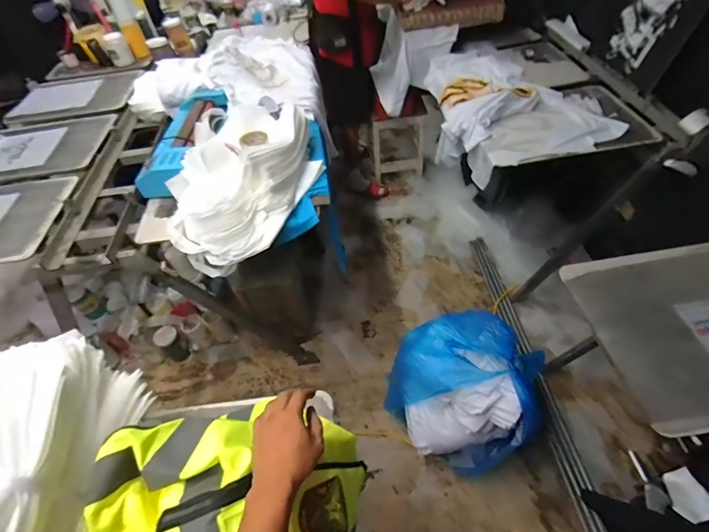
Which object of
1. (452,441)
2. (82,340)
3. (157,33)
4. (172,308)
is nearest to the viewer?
(82,340)

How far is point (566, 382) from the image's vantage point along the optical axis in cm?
157.0

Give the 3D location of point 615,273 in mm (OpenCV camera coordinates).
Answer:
(643, 19, 914)

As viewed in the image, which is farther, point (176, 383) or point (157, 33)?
point (157, 33)

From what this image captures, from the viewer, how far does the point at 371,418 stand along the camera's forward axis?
152.6 centimetres

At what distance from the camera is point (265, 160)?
105.0 cm

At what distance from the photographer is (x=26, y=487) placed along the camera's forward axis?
412mm

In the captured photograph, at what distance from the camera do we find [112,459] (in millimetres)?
497

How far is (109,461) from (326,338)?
1.25m

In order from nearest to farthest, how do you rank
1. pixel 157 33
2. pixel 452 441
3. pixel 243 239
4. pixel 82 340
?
pixel 82 340
pixel 243 239
pixel 452 441
pixel 157 33

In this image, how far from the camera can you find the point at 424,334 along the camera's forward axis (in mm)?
1323

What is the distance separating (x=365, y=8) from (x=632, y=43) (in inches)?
43.66

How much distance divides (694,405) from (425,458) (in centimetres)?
88.7

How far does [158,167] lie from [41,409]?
886 mm

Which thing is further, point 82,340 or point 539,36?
point 539,36

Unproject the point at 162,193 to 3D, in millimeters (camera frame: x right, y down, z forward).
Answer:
(-637, -243, 1232)

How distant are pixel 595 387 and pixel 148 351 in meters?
1.97

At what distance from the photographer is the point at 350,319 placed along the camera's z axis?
185.6 cm

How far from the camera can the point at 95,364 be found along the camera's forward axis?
0.64 metres

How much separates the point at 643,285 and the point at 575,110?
2.754 ft

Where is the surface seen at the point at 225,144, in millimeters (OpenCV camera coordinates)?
(-424, -401, 1219)

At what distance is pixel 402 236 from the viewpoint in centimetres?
217.3
